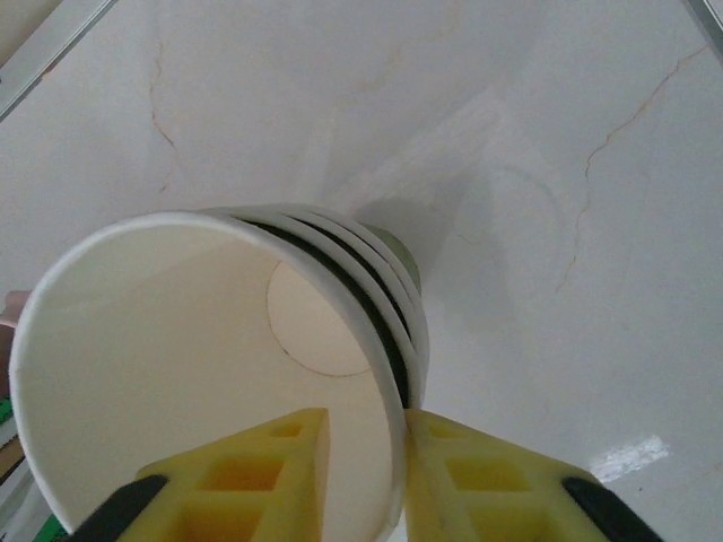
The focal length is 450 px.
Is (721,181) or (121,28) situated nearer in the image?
(721,181)

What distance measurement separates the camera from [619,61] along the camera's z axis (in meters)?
0.201

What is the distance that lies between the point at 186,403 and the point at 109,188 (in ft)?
0.644

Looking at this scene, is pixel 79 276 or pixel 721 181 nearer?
pixel 79 276

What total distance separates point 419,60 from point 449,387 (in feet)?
0.564

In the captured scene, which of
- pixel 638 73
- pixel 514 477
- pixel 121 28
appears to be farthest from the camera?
pixel 121 28

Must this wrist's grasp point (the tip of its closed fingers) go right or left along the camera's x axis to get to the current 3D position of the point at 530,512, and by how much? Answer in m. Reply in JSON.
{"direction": "right", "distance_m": 0.021}

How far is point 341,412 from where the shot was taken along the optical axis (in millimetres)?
147

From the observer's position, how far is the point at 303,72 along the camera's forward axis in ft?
0.764

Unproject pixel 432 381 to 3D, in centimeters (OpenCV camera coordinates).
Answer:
(4.0, 6.1, 24.5)

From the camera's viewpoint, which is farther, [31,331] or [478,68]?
[478,68]

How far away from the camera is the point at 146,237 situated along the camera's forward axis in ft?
0.277

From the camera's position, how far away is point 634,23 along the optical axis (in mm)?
198

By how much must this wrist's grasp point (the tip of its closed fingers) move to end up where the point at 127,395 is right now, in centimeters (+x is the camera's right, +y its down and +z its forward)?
(-6.1, -0.2, 1.8)

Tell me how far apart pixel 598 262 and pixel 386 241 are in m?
0.104

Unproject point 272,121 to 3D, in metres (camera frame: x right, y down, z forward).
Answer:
(-0.047, -0.081, 0.241)

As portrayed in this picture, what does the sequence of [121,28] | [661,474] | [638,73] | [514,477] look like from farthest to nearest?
[121,28] → [661,474] → [638,73] → [514,477]

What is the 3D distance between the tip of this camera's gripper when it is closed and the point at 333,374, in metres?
0.079

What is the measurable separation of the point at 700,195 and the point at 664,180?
17 mm

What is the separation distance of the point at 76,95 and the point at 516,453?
0.306 m

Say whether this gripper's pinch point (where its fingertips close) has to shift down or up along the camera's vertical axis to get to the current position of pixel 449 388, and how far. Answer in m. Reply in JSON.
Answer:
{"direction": "down", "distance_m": 0.031}

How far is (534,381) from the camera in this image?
233mm

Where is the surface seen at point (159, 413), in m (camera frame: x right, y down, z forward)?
(-0.054, 0.039, 0.119)

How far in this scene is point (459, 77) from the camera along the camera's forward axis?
0.713ft

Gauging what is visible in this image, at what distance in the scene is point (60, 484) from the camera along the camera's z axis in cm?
9.3

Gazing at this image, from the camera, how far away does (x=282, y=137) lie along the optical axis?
0.790ft

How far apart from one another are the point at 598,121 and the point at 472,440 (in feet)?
0.621
